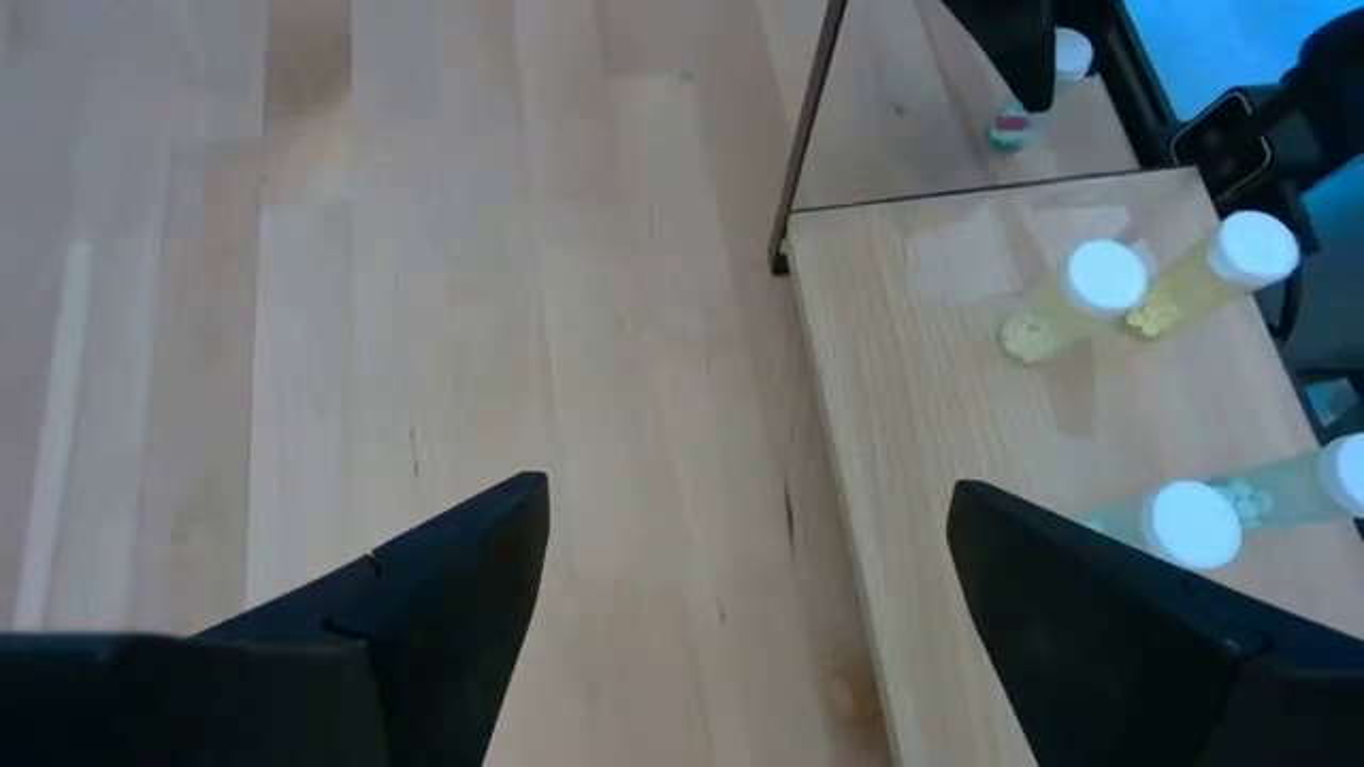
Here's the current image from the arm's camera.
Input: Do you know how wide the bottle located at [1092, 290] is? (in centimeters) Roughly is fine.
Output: 3 cm.
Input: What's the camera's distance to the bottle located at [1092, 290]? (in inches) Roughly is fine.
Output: 9 in.
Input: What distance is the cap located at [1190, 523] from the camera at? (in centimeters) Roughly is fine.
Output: 21 cm.
